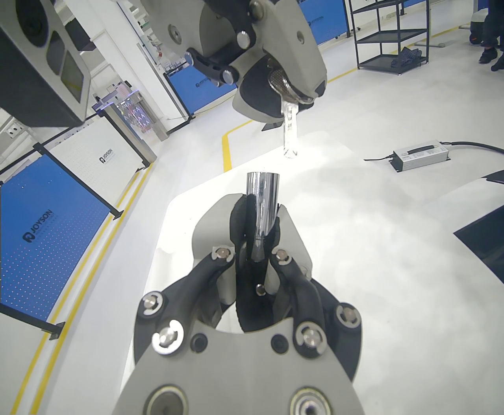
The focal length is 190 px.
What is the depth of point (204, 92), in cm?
454.5
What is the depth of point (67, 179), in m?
2.07
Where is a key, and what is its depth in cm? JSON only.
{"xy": [289, 135], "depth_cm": 11.7}
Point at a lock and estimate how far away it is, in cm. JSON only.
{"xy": [264, 197], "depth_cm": 10.7}
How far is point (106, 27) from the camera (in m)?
3.36
